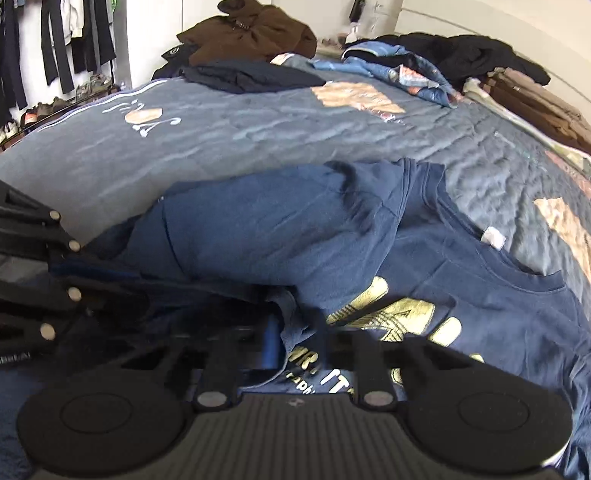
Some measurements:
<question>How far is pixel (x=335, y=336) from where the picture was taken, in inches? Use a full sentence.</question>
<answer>Seen from the camera, pixel (x=335, y=336) lies at a depth of 3.8 in.</answer>
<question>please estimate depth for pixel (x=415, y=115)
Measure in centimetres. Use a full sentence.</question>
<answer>The distance between the lens and pixel (x=415, y=115) is 51.5 cm.</answer>
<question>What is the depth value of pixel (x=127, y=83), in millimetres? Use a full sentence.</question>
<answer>Measured from the camera, pixel (x=127, y=83) is 1434 mm away.</answer>
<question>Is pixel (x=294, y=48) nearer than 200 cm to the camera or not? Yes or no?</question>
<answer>yes</answer>
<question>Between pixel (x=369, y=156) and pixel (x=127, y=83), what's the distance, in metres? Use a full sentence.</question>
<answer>A straight line from pixel (x=369, y=156) to pixel (x=127, y=83) would be 1.880 m long.</answer>
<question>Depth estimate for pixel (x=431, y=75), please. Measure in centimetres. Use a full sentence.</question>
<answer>The distance between the lens and pixel (x=431, y=75) is 72.7 cm.</answer>
